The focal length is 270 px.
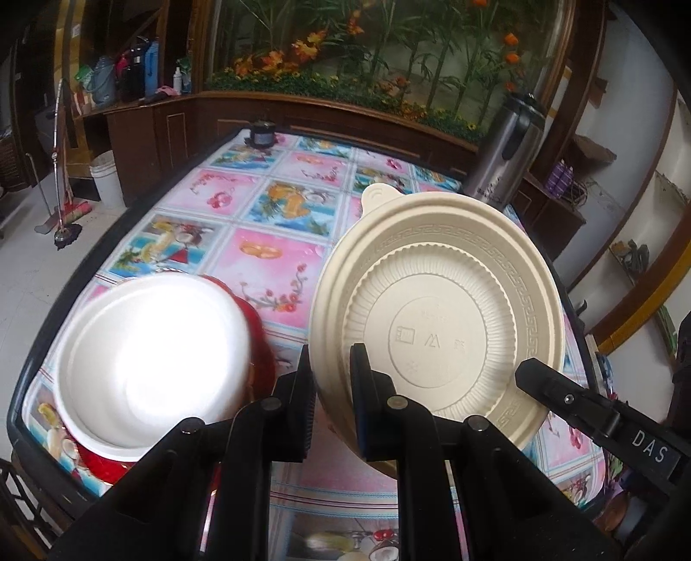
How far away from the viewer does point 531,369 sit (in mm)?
112

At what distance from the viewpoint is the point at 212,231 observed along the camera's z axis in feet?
1.093

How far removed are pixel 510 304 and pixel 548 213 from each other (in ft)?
5.003

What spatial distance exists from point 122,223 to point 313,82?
3.850 feet

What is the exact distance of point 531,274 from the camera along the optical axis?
12.6 centimetres

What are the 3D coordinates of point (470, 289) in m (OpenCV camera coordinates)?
(0.090, 0.004, 0.157)

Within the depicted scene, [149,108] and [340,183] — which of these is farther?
[149,108]

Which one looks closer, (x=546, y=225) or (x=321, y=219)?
(x=321, y=219)

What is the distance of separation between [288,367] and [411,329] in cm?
13.3

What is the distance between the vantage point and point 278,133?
1.999 feet

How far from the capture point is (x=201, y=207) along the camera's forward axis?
361mm

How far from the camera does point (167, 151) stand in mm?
1168

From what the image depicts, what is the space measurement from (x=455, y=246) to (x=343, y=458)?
0.611 ft

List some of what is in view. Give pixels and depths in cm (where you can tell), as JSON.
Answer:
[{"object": "white bowl", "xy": [151, 363]}, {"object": "small dark jar", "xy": [262, 134], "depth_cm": 50.7}, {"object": "red bowl", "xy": [259, 345], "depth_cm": 20.2}, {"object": "beige plastic plate", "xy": [436, 315], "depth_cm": 15.3}, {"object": "steel thermos jug", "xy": [505, 151], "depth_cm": 39.8}]

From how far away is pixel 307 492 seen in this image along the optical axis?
0.535 feet

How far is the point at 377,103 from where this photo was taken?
1.084 metres

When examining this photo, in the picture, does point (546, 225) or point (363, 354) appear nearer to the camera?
point (363, 354)

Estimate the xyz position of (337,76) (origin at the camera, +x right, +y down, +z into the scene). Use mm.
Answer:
(24, -1022, 1024)
